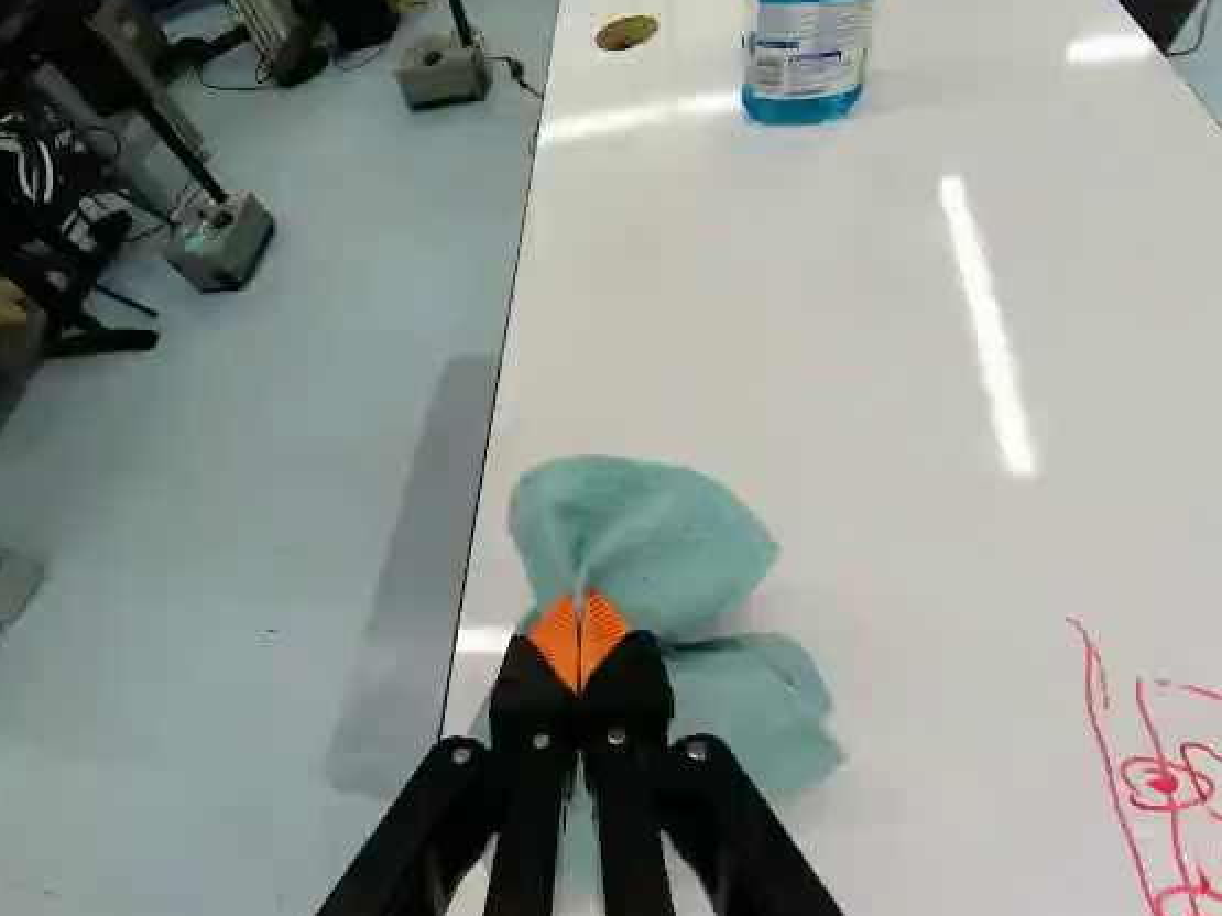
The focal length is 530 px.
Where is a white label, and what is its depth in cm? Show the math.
Location: (809, 51)
Endpoints: (754, 46), (866, 46)
Size in pixels = 866 - 754 = 112 px
Actual size ≈ 9.7 cm
Distance = focal length · actual size / size in pixels = 530 · 9.7 / 112 = 45.9 cm
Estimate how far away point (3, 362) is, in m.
2.12
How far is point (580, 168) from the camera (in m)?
0.55
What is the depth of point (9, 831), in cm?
120.8
